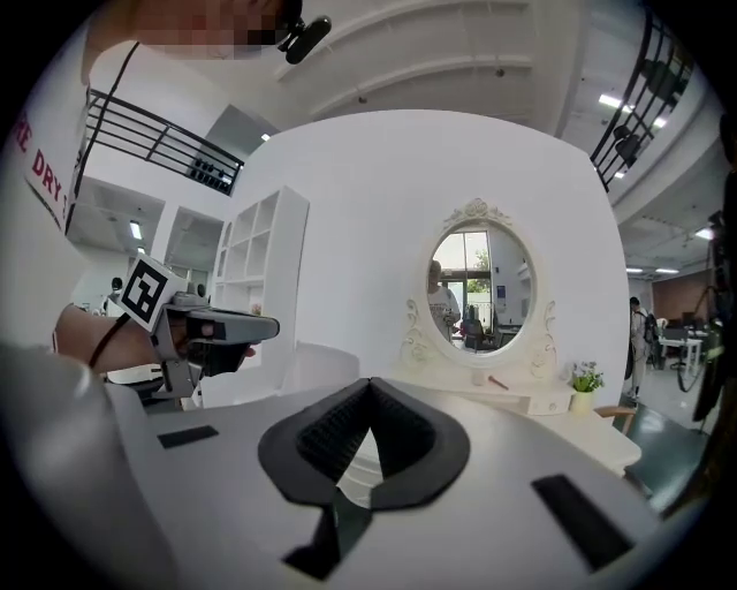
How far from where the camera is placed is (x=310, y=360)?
3.298 feet

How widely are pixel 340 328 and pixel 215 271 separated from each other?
1.51 metres

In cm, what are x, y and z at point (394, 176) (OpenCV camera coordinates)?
(14.1, -67.4, 89.5)

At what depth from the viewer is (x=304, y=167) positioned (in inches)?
53.29

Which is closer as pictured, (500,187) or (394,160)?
(500,187)

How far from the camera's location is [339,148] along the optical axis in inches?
46.08

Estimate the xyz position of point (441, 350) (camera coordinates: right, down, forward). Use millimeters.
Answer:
(299, 241, 677)

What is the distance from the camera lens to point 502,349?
23.30 inches

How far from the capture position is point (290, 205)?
3.530ft

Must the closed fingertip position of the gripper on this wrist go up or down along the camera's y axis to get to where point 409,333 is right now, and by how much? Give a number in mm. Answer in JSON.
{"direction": "down", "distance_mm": 127}

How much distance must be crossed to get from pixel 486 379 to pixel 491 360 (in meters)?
0.08

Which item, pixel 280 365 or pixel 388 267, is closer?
pixel 388 267

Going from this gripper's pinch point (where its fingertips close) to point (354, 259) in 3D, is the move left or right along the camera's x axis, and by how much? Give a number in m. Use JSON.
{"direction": "left", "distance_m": 0.082}

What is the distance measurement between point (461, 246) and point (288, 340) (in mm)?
1147

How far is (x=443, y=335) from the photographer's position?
0.71 metres

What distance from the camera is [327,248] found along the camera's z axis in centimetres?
107.4

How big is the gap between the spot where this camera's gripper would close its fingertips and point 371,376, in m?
0.82

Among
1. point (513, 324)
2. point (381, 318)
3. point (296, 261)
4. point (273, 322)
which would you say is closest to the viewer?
point (273, 322)

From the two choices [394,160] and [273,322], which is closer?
[273,322]

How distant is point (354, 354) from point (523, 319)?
81.7cm

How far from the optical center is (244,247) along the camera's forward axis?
3.983 ft

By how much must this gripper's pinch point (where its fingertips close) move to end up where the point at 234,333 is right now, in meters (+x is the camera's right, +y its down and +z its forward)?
(-0.144, -0.008, 0.056)

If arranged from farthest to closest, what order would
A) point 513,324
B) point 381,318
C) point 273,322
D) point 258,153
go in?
point 258,153 > point 381,318 > point 513,324 > point 273,322

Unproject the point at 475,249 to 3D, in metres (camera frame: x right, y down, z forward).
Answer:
(0.469, -0.196, 0.698)

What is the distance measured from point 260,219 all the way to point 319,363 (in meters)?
1.12

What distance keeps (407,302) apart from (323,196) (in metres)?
0.98

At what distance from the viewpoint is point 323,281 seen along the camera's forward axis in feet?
3.46
